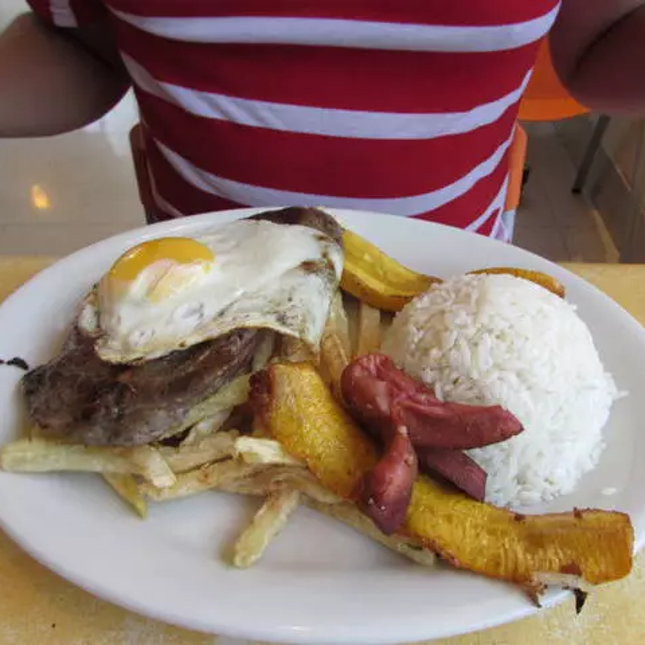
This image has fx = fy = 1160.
### Looking at the picture, what's the actual width of the mound of white rice (centimeters)? No need to be exact.
11

### Tell me the distance between the fried plantain slice located at (440, 507) and the mound of white rice located at (512, 375). Use centimeters. No need to be exact.
9

### At what distance from the camera does the fried egg appear (centimeters)? No need to be exact.
54

### What's the overall length of the fried egg (centimeters)? No need to be exact.
12

### How far off is the mound of white rice from whoever took this picture (centimeters)? No need to be exact.
53

### Tell me the distance between the fried egg located at (212, 288) and the french fry located at (86, 460). Use centimeters. No need to be exact.
10

